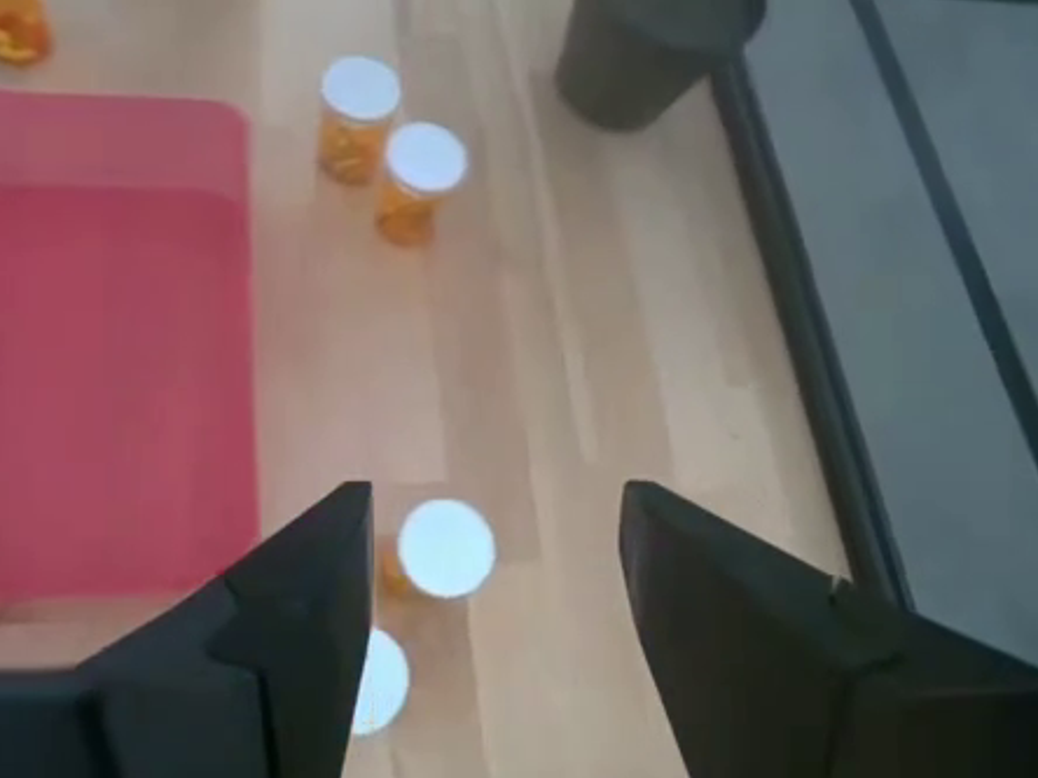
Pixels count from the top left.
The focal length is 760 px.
Which is horizontally closer to the right edge of the image, the bottle seen at <29, 33> or the white cap seen at <445, 545>? Answer in JSON.
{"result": "the white cap"}

If this photo were flipped top-to-bottom, would the white cap seen at <445, 545> appear to the left or right of the bottle seen at <29, 33>? Answer in JSON.
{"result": "right"}

